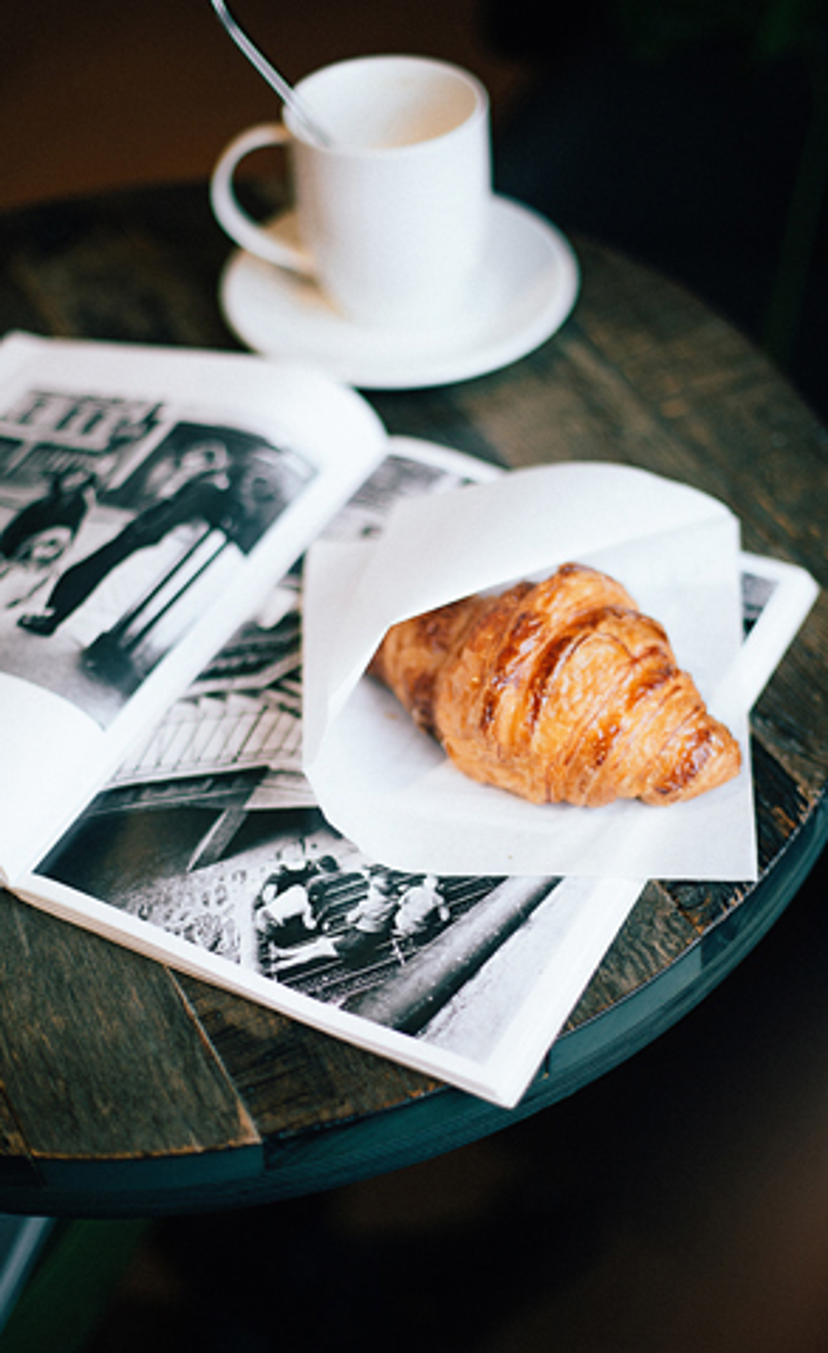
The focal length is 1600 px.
Where along the depth axis is the croissant seen at column 558, row 696, counting from the camera? Round it. 21 in.
Give the depth of the white paper wrapper relative to the camera. Round it. 22 in.
Between the white coffee cup seen at column 377, row 187 and the white paper wrapper seen at column 476, row 560, what's the distance? Round it. 7 in.
Of the surface at column 631, row 690 and the white coffee cup, which sits deeper in the scene? The white coffee cup.
Is it the white saucer or the surface at column 665, row 933 that's closer to the camera? The surface at column 665, row 933.
What's the range from the camera to the surface at column 772, row 854? Round it. 21 in.
